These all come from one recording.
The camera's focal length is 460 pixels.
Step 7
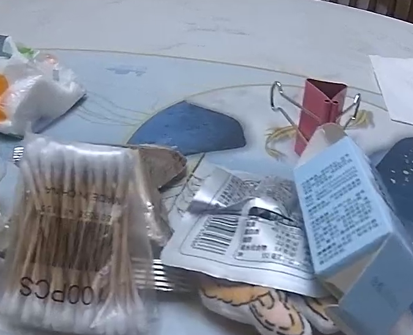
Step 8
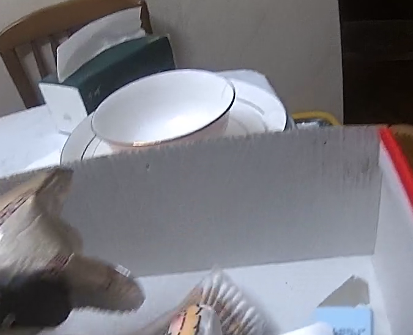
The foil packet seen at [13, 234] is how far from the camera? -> Approximately 7.3 inches.
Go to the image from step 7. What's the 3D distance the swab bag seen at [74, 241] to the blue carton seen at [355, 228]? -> 4.0 inches
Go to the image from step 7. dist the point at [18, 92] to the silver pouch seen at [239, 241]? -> Approximately 7.6 inches.
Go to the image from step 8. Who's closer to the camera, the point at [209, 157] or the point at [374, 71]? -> The point at [209, 157], it seems.
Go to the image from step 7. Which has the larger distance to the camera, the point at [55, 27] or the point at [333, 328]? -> the point at [55, 27]
